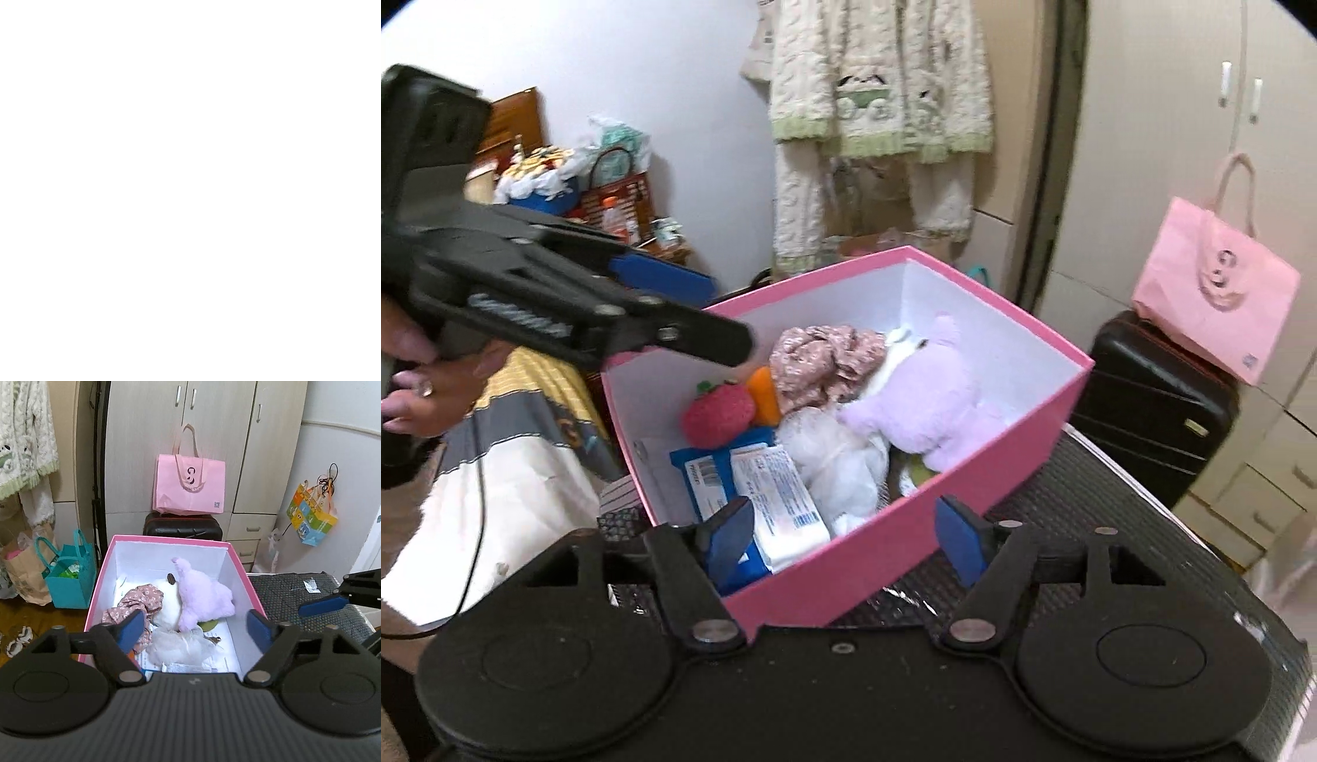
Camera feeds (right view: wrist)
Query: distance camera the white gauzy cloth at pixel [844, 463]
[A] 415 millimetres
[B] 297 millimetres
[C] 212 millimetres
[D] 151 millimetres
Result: [B]
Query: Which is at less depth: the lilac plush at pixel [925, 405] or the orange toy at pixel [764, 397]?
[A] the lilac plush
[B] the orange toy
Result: [A]
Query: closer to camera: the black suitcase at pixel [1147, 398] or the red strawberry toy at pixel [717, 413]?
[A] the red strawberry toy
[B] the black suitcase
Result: [A]
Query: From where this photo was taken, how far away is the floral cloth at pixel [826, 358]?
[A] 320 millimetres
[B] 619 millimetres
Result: [A]
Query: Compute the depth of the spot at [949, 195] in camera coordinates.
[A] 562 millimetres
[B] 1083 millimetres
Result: [B]
